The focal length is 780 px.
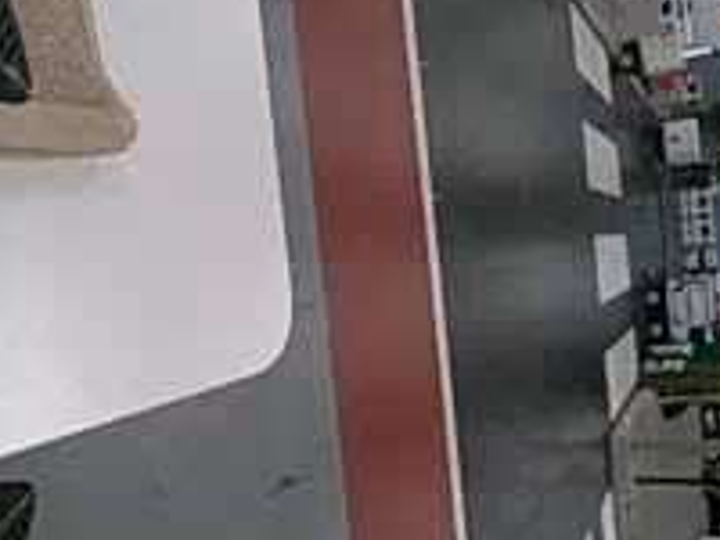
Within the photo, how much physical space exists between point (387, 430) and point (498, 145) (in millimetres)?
2017

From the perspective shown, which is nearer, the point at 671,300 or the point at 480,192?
the point at 480,192

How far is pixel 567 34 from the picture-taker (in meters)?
6.18

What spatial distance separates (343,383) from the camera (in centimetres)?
220.3

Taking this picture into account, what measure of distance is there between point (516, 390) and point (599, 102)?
431.8 centimetres

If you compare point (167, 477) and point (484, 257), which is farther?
point (484, 257)

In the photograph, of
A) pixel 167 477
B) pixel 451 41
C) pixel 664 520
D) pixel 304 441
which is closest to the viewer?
pixel 167 477

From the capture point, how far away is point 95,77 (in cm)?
30.1

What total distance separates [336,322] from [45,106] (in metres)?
1.94

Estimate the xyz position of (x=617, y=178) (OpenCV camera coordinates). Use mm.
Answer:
(2602, -927, 8015)

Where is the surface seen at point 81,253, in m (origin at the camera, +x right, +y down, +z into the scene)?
(-0.106, -0.006, 0.294)

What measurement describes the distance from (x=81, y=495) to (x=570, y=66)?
5665 mm

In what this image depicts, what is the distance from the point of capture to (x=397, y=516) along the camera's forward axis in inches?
97.21

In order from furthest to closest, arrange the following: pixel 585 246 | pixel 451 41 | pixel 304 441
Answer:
pixel 585 246
pixel 451 41
pixel 304 441

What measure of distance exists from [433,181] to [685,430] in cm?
704.2

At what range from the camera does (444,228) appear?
3.11 metres

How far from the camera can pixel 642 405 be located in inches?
295.00

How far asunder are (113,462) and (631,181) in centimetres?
851.0

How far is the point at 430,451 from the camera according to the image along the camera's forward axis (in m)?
2.76

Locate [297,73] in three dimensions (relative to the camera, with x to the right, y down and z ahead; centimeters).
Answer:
(-17.2, -52.9, 212.3)

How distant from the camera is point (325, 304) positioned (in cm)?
215.6

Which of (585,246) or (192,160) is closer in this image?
(192,160)

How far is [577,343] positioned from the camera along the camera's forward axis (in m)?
5.37
